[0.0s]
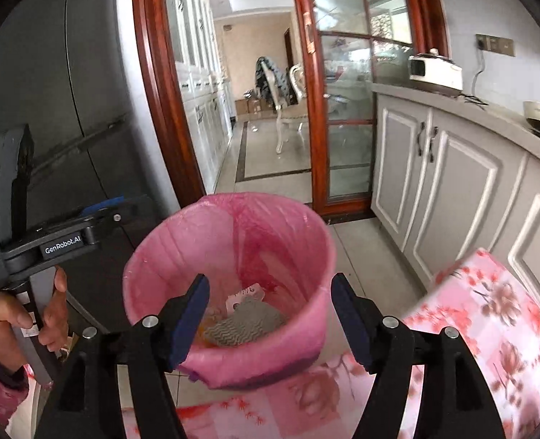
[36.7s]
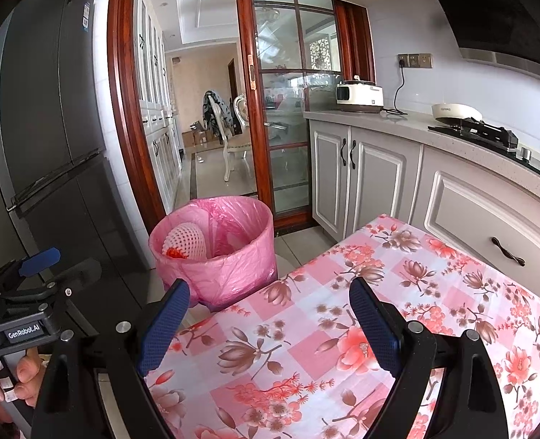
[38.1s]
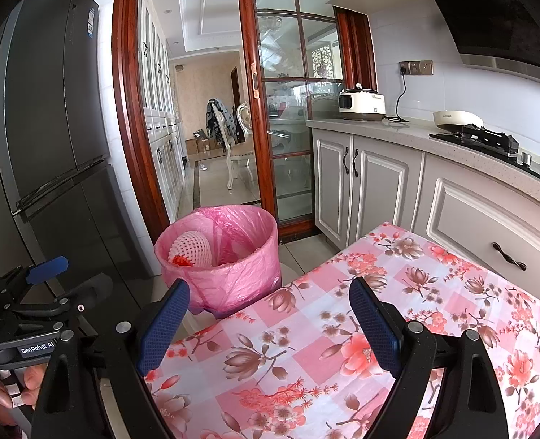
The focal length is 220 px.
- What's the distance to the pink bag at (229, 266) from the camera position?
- 12.1 in
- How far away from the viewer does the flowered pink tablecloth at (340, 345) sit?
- 9.8 in
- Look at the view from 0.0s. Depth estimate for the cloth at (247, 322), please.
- 12.5 in
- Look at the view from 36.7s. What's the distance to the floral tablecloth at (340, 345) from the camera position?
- 9.4 in
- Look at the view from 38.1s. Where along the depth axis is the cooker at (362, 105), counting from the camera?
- 40.3 in
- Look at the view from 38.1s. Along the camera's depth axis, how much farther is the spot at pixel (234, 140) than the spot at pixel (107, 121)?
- 73.9 in
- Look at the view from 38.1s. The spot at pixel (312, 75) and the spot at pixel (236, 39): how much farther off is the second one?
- 90.8 in
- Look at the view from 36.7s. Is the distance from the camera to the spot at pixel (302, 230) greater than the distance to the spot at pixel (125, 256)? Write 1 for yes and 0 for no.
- 1
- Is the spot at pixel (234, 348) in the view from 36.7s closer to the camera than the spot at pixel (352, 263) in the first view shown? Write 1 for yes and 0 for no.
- 1
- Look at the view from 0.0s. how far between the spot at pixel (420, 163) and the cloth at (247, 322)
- 30.5 in
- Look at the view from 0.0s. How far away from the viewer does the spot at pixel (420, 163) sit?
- 26.2 in
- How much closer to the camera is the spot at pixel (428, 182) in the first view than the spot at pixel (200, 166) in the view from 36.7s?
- 112.1 in
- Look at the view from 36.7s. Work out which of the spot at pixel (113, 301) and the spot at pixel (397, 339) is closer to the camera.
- the spot at pixel (397, 339)
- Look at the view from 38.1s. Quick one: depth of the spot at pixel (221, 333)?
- 11.3 in
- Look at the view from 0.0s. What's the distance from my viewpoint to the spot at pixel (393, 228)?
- 37.9 in
